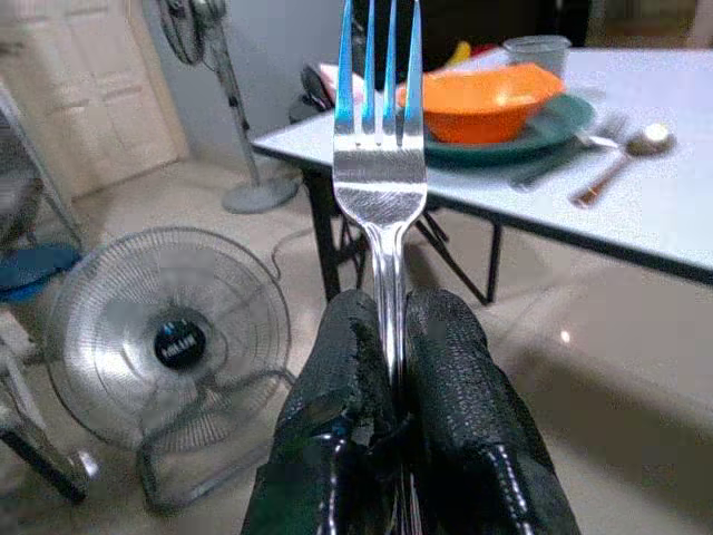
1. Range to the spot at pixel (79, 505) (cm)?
99.5 centimetres
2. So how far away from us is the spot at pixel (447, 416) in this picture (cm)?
6.1 centimetres
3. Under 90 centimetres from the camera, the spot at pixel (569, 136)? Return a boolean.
True
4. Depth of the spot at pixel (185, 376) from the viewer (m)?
0.929 metres
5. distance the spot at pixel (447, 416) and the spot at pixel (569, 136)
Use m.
0.498 metres
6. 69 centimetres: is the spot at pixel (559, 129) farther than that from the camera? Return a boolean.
False
